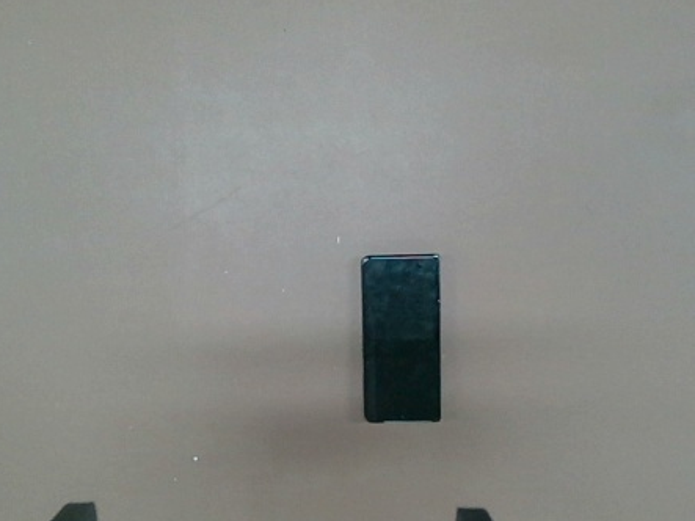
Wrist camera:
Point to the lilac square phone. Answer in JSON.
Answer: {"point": null}
Estimate depth: the phone. Measure in inches. Answer in JSON.
Answer: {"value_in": 22.0}
What depth does the camera see point (331, 262) at (inches)? Answer in JSON.
Answer: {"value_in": 22.2}
How long would a straight line from point (449, 13) to point (135, 502) be (inches)? Answer in JSON.
Answer: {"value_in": 21.4}
